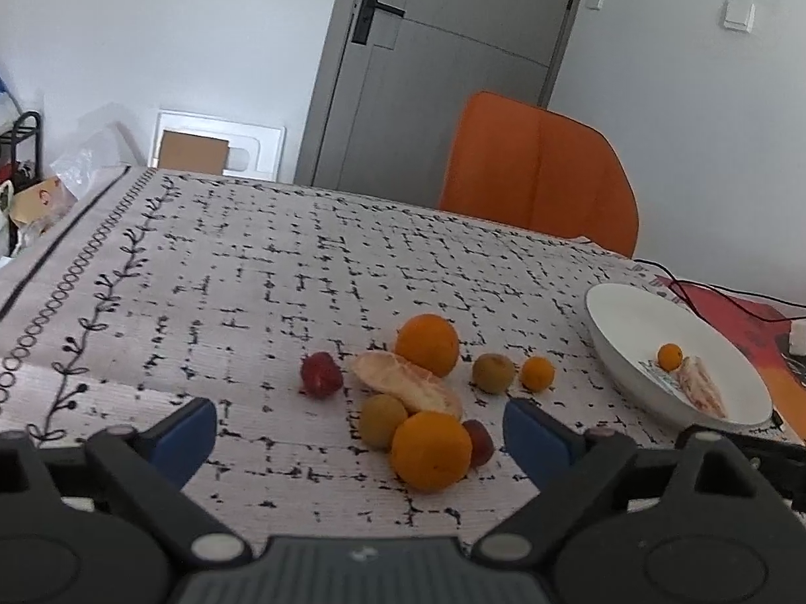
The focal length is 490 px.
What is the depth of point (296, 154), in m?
1.75
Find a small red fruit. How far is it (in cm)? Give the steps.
Pixel: (321, 378)
Endpoints: (313, 355), (327, 397)
Size in the image = √((327 − 313)² + (397 − 355)²) = 44 px
Real size ≈ 2.4 cm
Distance from the camera = focal length × real size / size in the image = 490 × 2.4 / 44 = 26.7 cm
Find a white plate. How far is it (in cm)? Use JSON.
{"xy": [630, 321], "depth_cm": 42.5}
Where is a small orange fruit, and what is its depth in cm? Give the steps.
Pixel: (428, 339)
Endpoints: (402, 326), (458, 357)
Size in the image = √((458 − 402)² + (357 − 326)²) = 64 px
Real size ≈ 3.9 cm
Distance from the camera = focal length × real size / size in the image = 490 × 3.9 / 64 = 29.9 cm
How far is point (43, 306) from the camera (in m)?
0.26
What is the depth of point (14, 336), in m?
0.23
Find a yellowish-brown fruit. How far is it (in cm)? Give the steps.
Pixel: (384, 414)
Endpoints: (366, 444), (393, 396)
Size in the image = √((393 − 366)² + (444 − 396)²) = 55 px
Real size ≈ 2.8 cm
Distance from the camera = focal length × real size / size in the image = 490 × 2.8 / 55 = 24.9 cm
